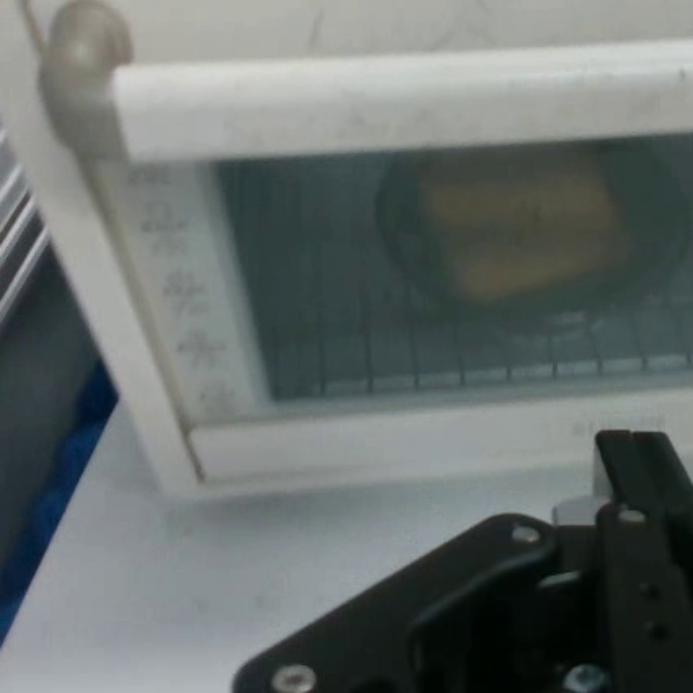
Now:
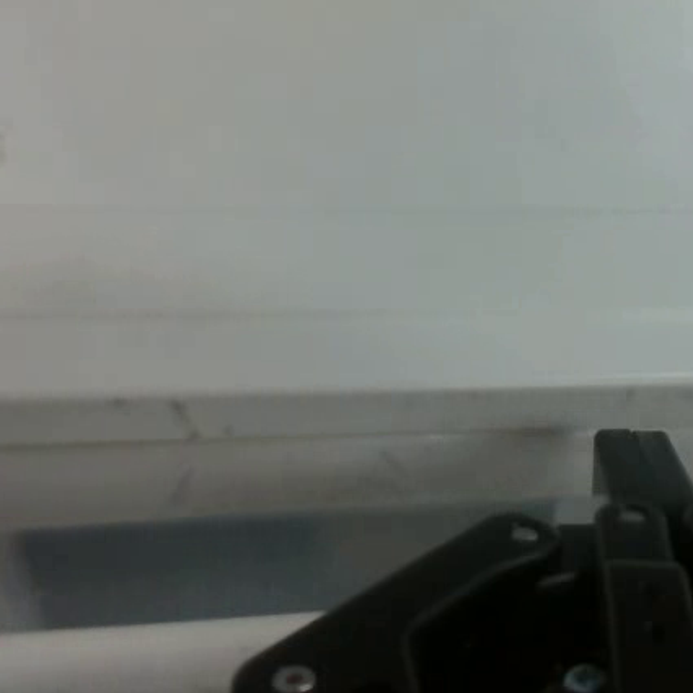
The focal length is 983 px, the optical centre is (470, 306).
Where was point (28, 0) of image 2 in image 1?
out of view
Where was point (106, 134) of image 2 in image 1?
out of view
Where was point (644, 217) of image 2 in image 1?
out of view
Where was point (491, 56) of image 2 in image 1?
out of view
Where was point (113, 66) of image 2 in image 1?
out of view
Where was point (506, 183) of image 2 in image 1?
out of view
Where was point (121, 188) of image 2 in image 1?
out of view
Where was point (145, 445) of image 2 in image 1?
out of view
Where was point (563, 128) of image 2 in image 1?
out of view
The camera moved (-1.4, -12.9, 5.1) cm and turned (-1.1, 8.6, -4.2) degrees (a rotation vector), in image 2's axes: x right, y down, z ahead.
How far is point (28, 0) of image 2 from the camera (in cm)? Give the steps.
Same point in image 1: out of view, so can't triangulate
Depth ≈ 26.3 cm
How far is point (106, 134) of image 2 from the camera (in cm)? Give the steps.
Same point in image 1: out of view, so can't triangulate
Depth ≈ 23.9 cm
